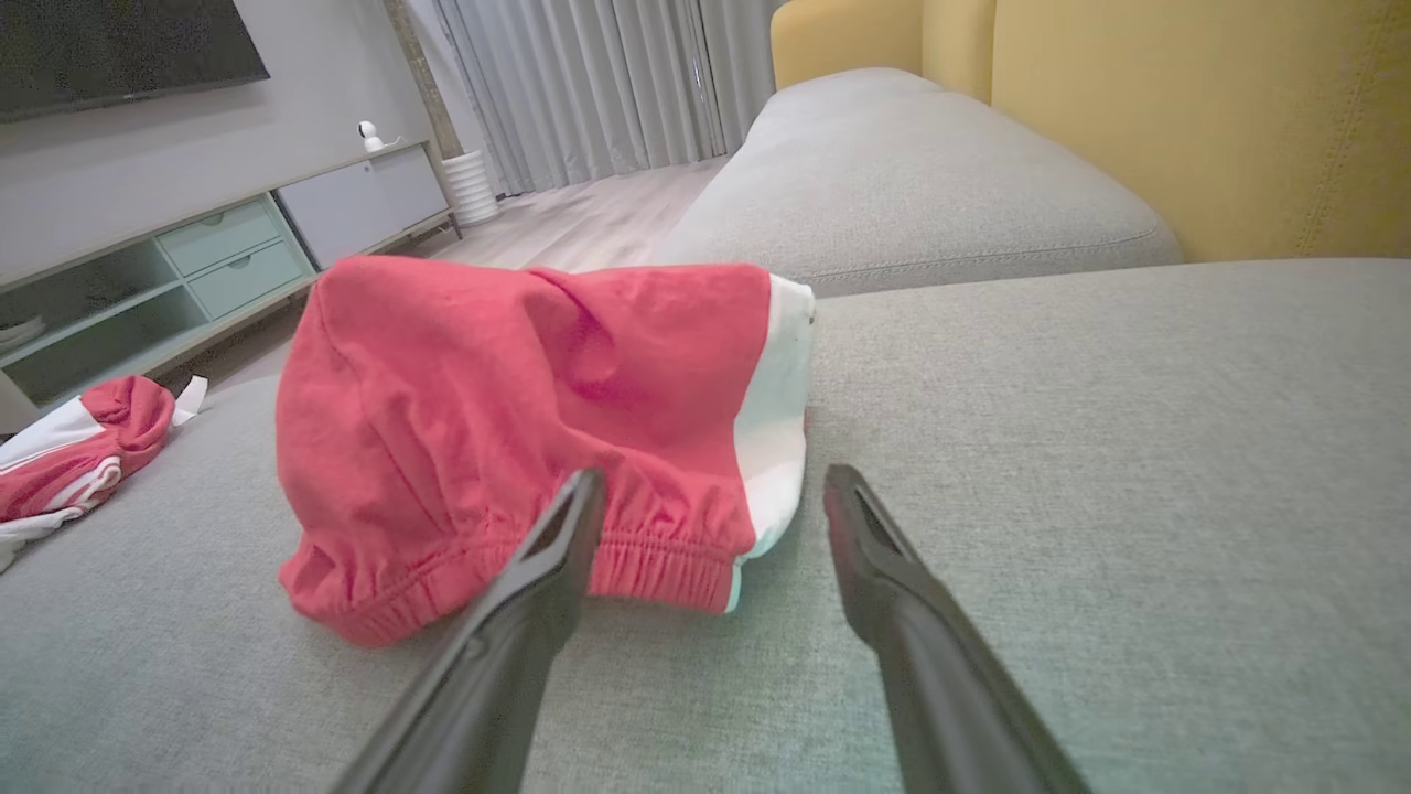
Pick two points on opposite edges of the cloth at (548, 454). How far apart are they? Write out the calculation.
True size ≈ 17.3 cm
Opposite edges: (278, 448), (803, 460)
Apparent size = √((803 - 278)² + (460 - 448)²) = 525 px
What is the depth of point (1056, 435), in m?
0.205
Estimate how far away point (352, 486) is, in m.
0.162
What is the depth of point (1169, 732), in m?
0.123
